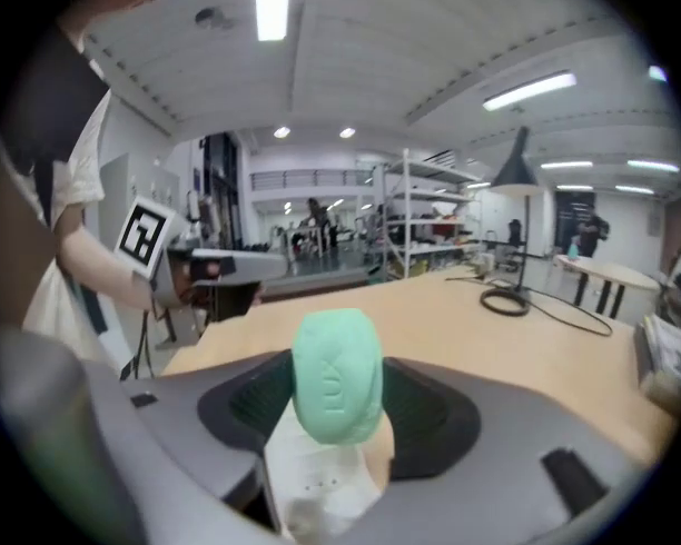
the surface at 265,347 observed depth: 0.33 m
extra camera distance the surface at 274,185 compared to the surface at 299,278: 4.60 m
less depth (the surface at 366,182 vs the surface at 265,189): the surface at 265,189
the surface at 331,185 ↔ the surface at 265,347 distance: 9.03 m
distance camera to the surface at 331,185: 8.05 m
